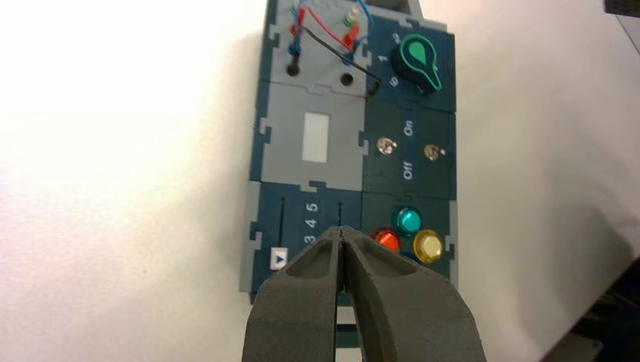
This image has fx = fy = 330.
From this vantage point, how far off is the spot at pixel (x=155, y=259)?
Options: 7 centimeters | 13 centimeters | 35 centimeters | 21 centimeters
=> 35 centimeters
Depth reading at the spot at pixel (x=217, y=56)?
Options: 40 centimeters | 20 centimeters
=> 40 centimeters
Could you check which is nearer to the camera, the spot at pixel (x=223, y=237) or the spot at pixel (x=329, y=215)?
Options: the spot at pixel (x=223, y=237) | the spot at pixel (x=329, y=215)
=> the spot at pixel (x=329, y=215)
